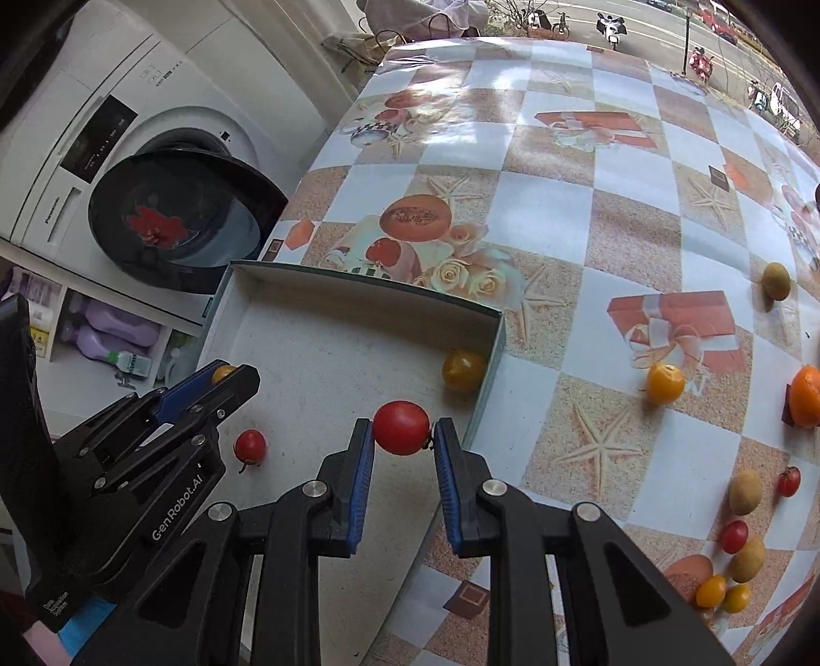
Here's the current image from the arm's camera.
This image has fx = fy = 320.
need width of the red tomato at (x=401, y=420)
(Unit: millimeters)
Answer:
22 millimeters
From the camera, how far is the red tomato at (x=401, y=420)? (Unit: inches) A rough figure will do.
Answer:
4 inches
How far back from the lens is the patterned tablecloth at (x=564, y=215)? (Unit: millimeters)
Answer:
165 millimeters
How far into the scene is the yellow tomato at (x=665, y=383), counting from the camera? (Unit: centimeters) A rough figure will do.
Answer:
11 centimeters
